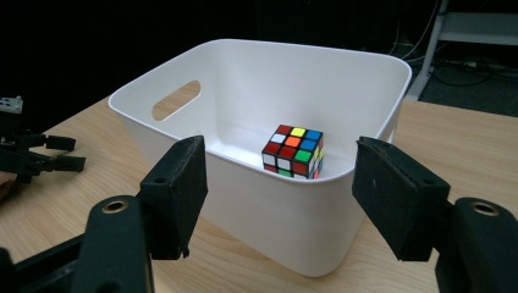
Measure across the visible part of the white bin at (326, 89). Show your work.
Physical size: about 21.9 cm
Opposite edges: (213, 222), (277, 43)
Size in the image = sqrt((277 - 213)^2 + (222 - 43)^2) = 190 px
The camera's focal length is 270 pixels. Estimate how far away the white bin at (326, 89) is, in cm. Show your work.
Depth = focal length * physical size / size in the image = 270 * 21.9 / 190 = 31.1 cm
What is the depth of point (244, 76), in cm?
37.1
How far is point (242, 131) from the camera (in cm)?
42.4
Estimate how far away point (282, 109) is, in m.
0.37
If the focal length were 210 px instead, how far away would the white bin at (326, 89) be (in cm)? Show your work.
Depth = focal length * physical size / size in the image = 210 * 21.9 / 190 = 24.2 cm
